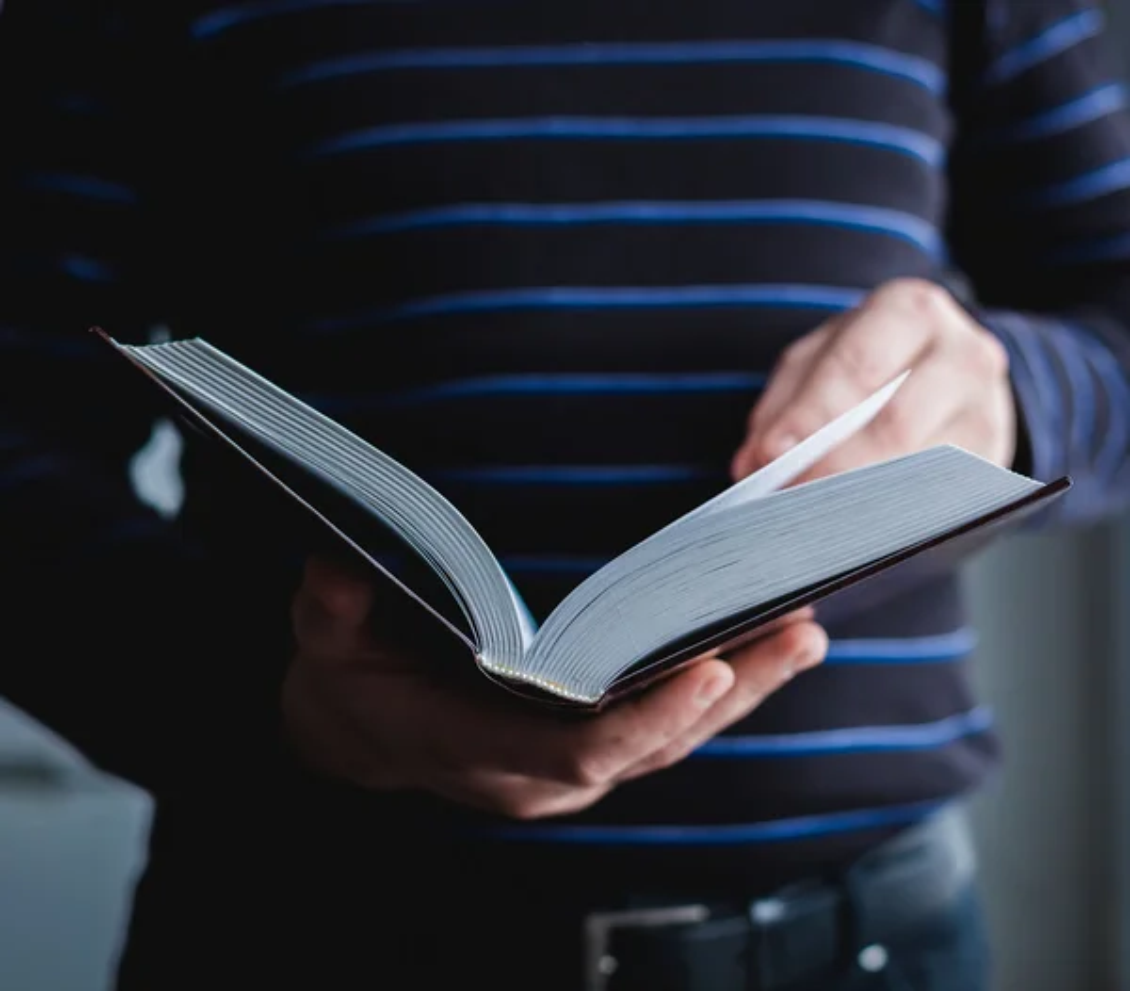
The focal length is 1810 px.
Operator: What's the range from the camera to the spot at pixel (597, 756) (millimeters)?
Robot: 593 mm from the camera.
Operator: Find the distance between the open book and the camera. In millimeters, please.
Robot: It's roughly 549 mm from the lens.
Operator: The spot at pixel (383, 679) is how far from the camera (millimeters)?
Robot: The camera is 634 mm from the spot at pixel (383, 679).
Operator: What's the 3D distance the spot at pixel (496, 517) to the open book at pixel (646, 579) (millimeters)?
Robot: Around 243 mm.
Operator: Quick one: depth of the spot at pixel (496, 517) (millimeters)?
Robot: Roughly 785 mm.
